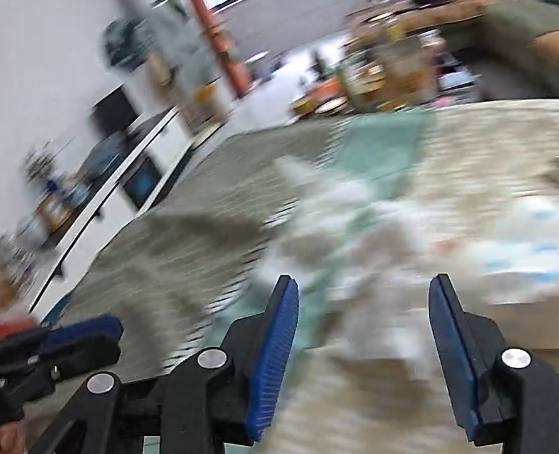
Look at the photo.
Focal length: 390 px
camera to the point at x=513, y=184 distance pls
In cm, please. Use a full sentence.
In this image, the depth of the point at x=513, y=184 is roughly 22.4 cm.
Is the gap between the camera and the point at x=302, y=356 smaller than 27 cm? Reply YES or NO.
YES.
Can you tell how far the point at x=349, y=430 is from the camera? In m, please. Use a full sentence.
The point at x=349, y=430 is at a depth of 0.163 m.
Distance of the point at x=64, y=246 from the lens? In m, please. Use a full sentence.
Seen from the camera, the point at x=64, y=246 lies at a depth of 1.682 m.
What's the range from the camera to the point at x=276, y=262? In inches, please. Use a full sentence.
Seen from the camera, the point at x=276, y=262 lies at a depth of 11.0 in.
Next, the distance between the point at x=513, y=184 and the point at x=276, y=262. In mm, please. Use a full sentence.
Going straight from the point at x=513, y=184 to the point at x=276, y=262 covers 175 mm.
